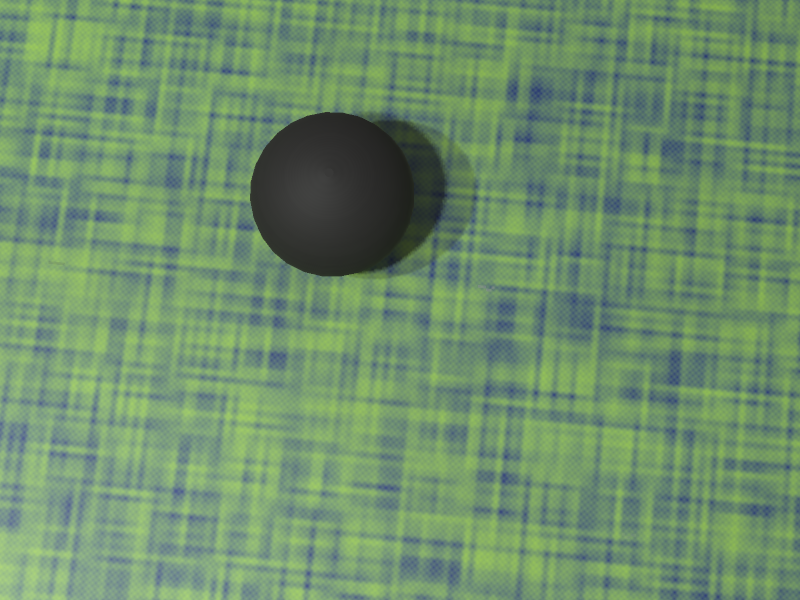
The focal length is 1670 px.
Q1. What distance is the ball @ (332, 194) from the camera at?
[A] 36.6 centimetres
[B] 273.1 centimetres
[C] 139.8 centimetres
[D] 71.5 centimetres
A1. [A]

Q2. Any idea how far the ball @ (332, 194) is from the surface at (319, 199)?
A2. 0.3 centimetres.

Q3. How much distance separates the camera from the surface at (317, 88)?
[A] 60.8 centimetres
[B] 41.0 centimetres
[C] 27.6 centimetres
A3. [B]

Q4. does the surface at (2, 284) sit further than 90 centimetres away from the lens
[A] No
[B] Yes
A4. [A]

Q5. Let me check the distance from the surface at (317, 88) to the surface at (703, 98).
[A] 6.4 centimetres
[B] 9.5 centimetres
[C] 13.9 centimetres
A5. [B]

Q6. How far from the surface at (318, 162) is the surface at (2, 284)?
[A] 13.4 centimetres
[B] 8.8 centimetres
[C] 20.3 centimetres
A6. [B]

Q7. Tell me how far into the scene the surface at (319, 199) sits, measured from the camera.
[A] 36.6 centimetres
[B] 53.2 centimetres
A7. [A]

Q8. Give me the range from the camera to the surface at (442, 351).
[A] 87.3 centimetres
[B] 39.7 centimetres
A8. [B]

